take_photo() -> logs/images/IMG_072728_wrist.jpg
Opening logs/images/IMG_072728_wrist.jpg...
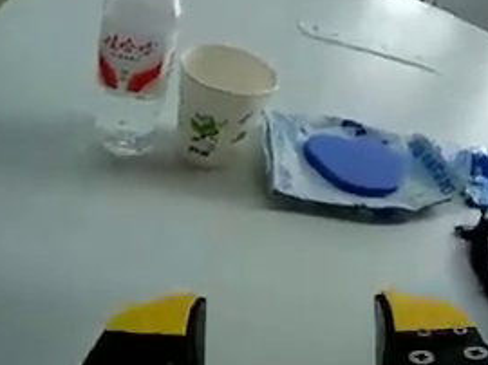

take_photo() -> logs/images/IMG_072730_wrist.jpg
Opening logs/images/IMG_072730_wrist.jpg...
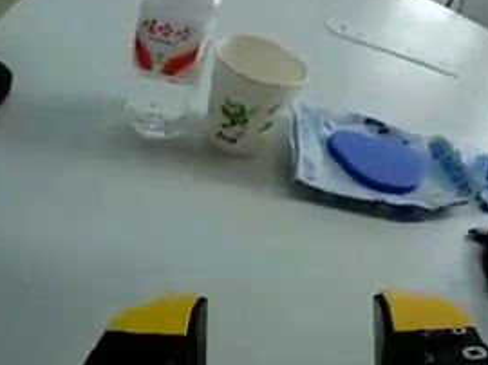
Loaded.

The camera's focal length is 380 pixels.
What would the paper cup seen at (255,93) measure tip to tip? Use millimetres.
96 mm
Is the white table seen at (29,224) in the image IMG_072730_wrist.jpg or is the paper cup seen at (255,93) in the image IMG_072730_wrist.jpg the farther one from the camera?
the paper cup
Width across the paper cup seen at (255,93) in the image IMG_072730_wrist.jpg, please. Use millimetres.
62 mm
